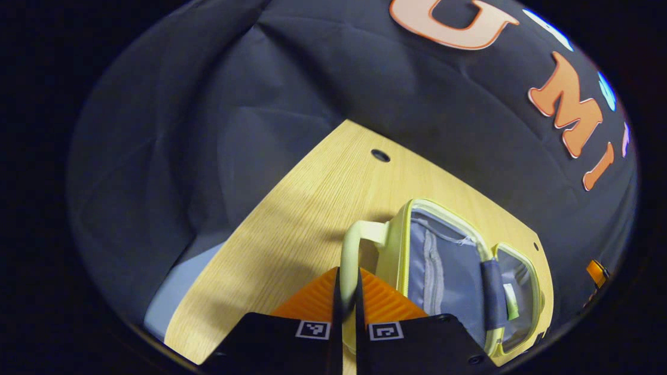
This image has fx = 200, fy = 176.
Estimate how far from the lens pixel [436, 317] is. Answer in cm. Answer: Around 5.7 cm.
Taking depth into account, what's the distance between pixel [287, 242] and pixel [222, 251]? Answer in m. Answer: Around 0.083 m.
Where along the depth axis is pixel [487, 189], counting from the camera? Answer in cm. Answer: Around 55.7 cm.
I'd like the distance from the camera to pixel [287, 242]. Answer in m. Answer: Around 0.223 m.
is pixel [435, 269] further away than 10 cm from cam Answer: Yes.
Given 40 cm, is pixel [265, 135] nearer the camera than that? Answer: No.
